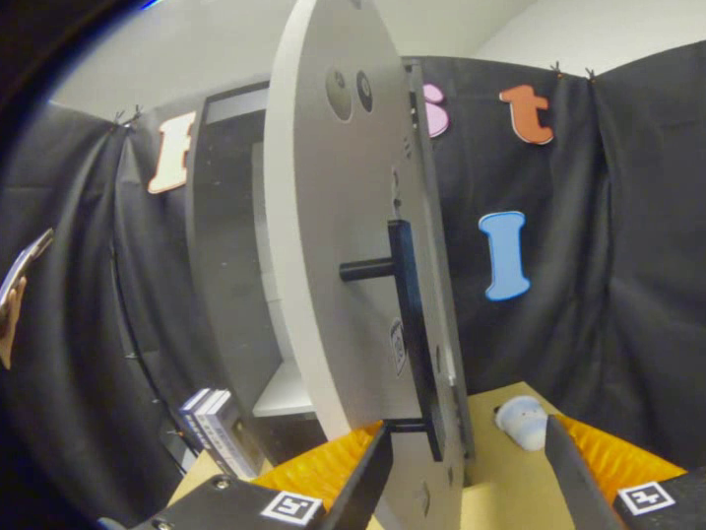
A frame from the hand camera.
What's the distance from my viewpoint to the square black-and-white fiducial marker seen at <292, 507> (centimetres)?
6.9 centimetres
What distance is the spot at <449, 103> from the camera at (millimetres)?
938 millimetres
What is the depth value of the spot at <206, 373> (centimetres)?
90.1 centimetres
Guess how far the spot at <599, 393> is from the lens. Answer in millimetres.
1002 millimetres
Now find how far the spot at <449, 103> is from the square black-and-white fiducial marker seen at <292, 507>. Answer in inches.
45.7 inches
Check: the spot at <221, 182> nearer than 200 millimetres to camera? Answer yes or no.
no
